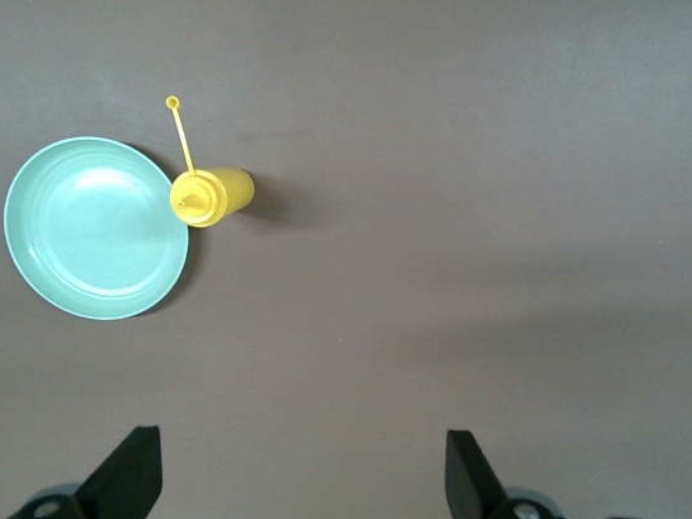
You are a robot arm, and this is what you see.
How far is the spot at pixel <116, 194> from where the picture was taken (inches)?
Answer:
That's 20.9 inches.
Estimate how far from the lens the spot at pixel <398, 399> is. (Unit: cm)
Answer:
Estimated at 58.5 centimetres.
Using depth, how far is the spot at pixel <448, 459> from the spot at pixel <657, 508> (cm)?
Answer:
Looks like 65.1 centimetres.
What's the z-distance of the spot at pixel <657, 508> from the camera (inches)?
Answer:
24.3 inches.
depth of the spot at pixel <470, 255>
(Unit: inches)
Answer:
It's 21.7 inches away.
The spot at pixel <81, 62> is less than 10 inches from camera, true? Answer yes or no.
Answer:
no
